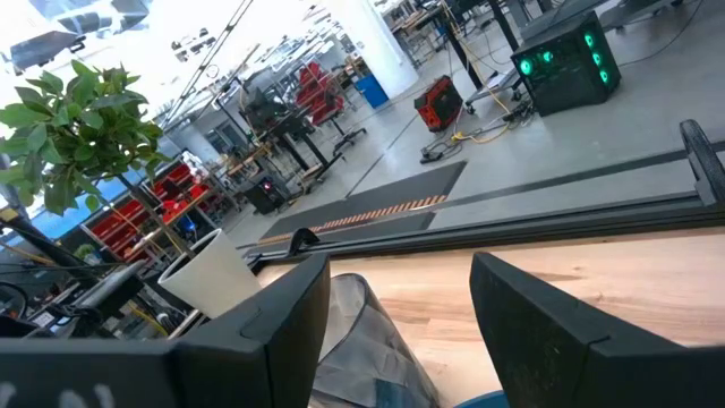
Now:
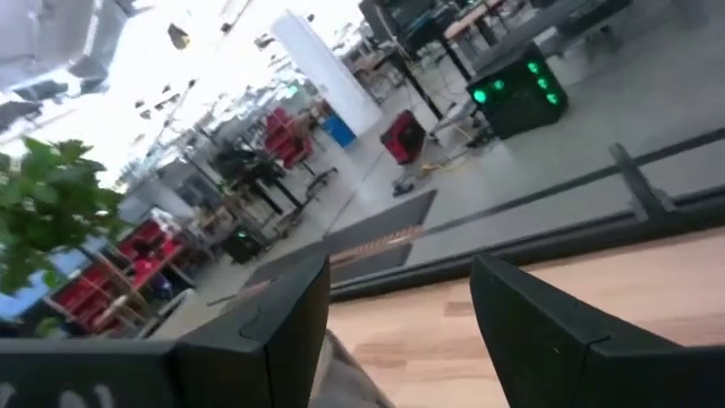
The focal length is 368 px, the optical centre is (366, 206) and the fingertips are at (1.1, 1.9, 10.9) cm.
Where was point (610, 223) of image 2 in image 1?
[666, 204]
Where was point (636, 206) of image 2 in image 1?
[703, 189]
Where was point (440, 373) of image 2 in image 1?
[462, 334]
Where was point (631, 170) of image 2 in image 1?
[707, 151]
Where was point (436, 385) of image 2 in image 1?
[458, 345]
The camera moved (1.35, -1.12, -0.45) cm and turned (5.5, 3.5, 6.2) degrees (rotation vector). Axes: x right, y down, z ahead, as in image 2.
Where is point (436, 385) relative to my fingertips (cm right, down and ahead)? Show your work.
Same point in image 1: (458, 345)
Lens distortion: small
Corrected for the turn = (458, 345) rotated by (-5.5, -3.5, -6.2) degrees = (454, 374)
Shift in x = 454 − 436 = 18 px
Pixels from centre = 454 − 366 = 88 px
Depth = (focal length × move right − pixels from centre × move ahead) ÷ shift = (368 × 1.35 − 88 × (-0.45)) ÷ 18 = (496.8 − (-39.6)) ÷ 18 = 536.4 ÷ 18 = 29.8 cm
Right of the camera = (x − centre x) × depth ÷ focal length = (436 − 366) × 29.8 ÷ 368 = 5.7 cm
Down from the camera = (y − centre y) × depth ÷ focal length = (385 − 206) × 29.8 ÷ 368 = 14.5 cm
From the fingertips = (right, down, depth) − fingertips = (5.7, 14.5, 29.8) − (1.1, 1.9, 10.9) = (4.6, 12.6, 18.9) cm
Between the fingers? no
